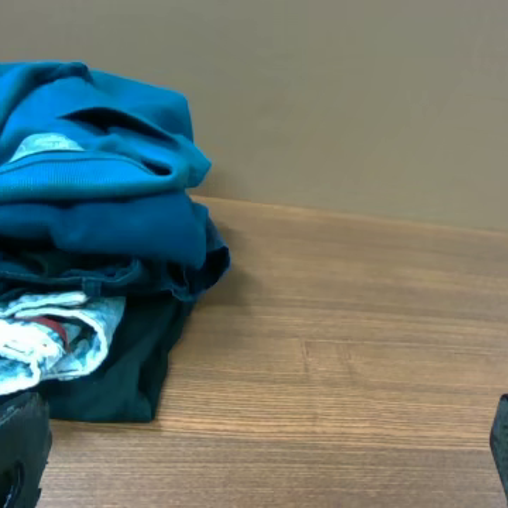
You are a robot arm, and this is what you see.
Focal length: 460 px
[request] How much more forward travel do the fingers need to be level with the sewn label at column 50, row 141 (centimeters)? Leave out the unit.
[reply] 21.5
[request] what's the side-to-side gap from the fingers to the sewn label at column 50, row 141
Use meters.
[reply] 0.140 left
